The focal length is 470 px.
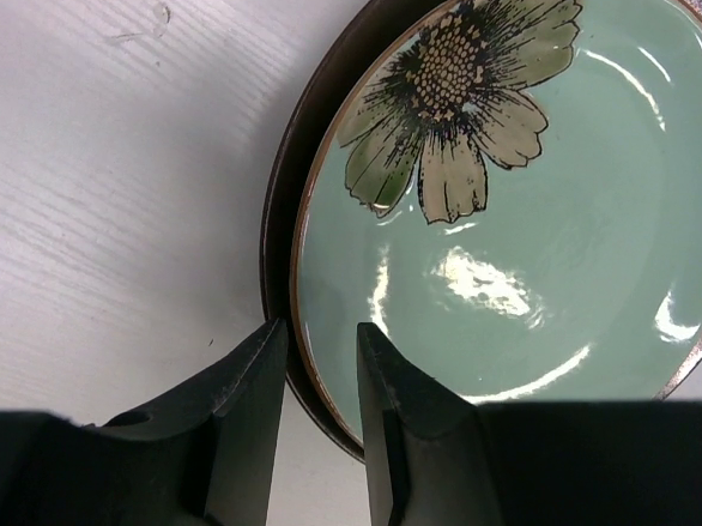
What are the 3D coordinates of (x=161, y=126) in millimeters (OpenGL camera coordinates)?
(-65, 46, -158)

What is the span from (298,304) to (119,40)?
0.337ft

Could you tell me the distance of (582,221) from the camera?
20.1 centimetres

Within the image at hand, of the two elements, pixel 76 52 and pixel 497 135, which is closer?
pixel 76 52

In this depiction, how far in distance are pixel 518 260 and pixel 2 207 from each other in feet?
0.633

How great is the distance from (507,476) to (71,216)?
6.61 inches

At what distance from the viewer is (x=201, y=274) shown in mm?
177

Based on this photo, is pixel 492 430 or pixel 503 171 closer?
pixel 492 430

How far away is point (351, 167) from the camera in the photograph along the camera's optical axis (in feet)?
0.524

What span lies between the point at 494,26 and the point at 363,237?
0.269 feet

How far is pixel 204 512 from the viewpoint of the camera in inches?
2.67

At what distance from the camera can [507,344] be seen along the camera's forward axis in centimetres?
20.8

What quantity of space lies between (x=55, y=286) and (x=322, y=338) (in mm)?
98

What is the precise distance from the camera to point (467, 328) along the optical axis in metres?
0.201

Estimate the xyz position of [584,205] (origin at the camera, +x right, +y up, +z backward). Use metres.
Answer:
(0.098, 0.024, -0.199)

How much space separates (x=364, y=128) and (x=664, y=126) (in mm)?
128

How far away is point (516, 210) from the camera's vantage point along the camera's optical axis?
191 millimetres

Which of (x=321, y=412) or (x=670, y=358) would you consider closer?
(x=321, y=412)

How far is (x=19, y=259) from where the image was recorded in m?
0.158

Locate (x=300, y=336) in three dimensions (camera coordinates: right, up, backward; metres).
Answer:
(-0.018, -0.026, -0.163)

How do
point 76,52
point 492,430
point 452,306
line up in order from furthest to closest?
point 452,306 → point 76,52 → point 492,430

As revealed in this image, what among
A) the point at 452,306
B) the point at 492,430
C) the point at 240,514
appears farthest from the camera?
the point at 452,306

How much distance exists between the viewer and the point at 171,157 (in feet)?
0.532
